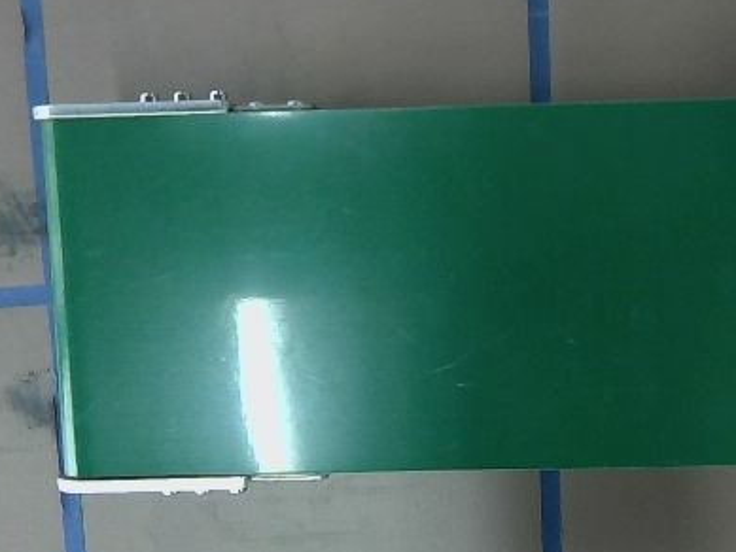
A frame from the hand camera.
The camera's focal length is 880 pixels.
Is the spot at pixel [570, 212] further back in the scene than the spot at pixel [112, 496]? No
Which sits further from the lens, the spot at pixel [403, 375] or the spot at pixel [48, 6]? spot at pixel [48, 6]
Can you tell how far the spot at pixel [335, 25] is from the camera? Give it in cm. No need to be exact. 42
So how far away from us is the spot at pixel [477, 498] in this picture? Give it in cm. No need to be exact. 43
i need the depth for the spot at pixel [473, 399]
Give it in cm. No need to be exact. 36
If you stretched a string from the spot at pixel [403, 375] straight to the spot at pixel [112, 496], how long would it be? Give it in cm. No need to be exact. 18
